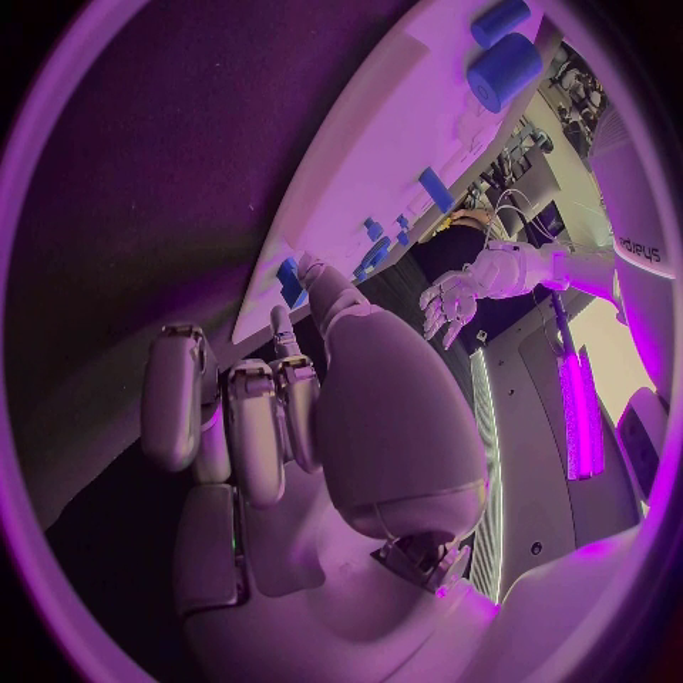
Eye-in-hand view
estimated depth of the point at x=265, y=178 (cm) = 7.4
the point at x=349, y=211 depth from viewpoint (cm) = 11.3
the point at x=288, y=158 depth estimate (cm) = 7.4
